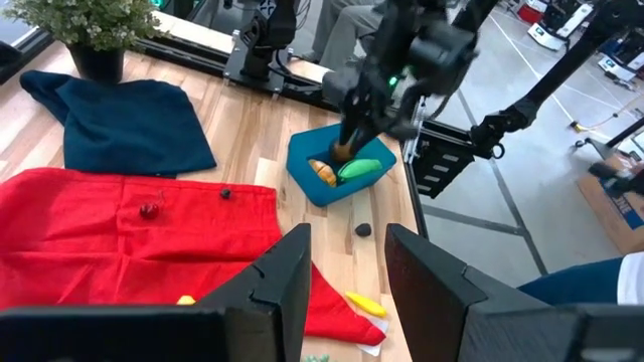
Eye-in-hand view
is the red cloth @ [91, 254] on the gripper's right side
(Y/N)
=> N
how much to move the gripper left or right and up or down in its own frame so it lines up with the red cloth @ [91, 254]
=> It's 29 cm to the left and 15 cm down in the gripper's frame.
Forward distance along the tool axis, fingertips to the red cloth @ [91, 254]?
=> 23 cm more.
